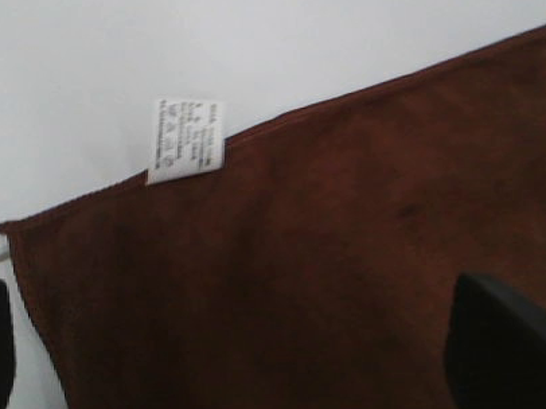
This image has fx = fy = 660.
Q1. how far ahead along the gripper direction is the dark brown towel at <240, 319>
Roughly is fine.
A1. Roughly 9cm.

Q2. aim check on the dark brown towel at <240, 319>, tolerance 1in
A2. no

